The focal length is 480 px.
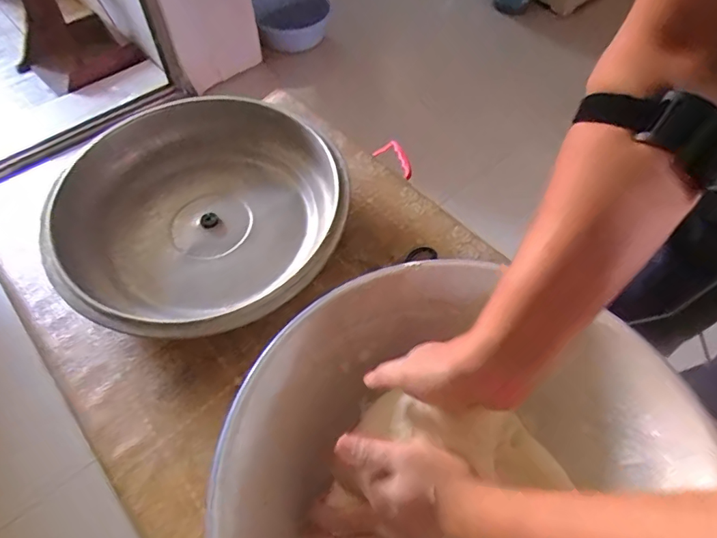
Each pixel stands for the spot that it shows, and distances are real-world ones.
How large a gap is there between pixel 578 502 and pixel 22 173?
1.58m

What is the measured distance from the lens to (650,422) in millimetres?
411

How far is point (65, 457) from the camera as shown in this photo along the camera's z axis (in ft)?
3.22

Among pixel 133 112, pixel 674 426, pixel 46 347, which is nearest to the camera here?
pixel 674 426

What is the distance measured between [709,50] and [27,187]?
1.61m

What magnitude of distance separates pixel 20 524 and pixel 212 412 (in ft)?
2.33

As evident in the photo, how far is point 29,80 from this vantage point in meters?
1.65

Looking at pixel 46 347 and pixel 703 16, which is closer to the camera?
pixel 703 16

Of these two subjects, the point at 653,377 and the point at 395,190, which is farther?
the point at 395,190

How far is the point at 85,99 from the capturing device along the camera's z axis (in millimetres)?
1606

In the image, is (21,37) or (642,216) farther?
(21,37)

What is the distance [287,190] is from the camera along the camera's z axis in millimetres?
687

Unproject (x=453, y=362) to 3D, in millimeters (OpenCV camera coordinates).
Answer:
(67, 66, 338)

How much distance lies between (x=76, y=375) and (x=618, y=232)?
1.847 ft

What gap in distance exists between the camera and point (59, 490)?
3.102 ft

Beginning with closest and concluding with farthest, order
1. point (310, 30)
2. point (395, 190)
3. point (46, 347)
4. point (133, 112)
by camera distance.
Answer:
point (46, 347)
point (395, 190)
point (133, 112)
point (310, 30)

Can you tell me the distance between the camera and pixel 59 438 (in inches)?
40.40

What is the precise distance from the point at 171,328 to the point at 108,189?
274 millimetres

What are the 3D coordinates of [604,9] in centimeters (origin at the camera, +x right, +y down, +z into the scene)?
(97.8, -103.2, 190.3)

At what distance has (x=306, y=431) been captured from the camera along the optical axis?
1.454ft

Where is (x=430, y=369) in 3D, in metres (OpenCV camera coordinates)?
(0.052, 0.073, 0.348)

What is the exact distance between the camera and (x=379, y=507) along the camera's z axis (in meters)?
0.37

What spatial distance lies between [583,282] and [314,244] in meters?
0.38
